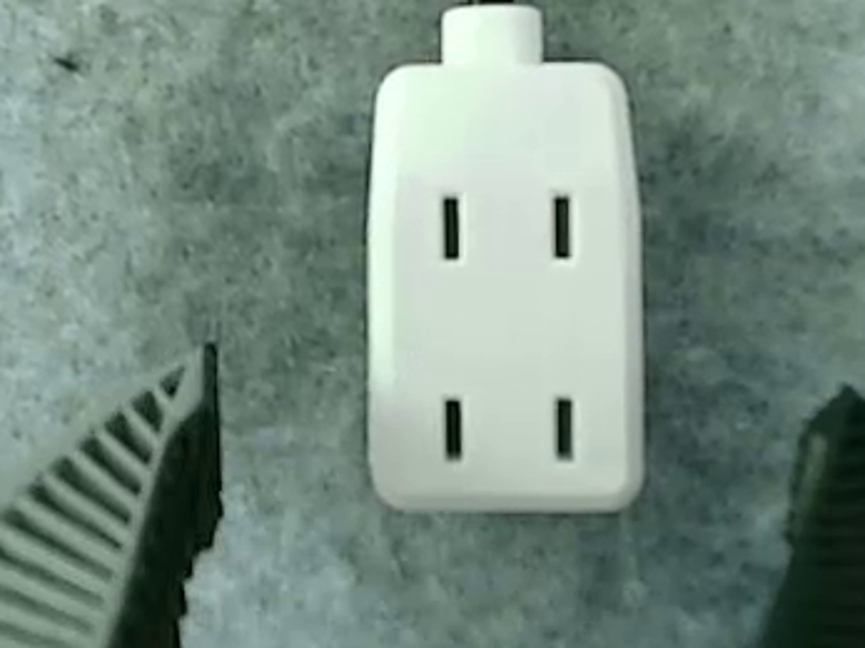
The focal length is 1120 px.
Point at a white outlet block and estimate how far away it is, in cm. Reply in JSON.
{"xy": [507, 285], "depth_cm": 11.4}
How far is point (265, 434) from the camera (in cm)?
14.2
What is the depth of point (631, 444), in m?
0.113
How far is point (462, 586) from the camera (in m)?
0.141
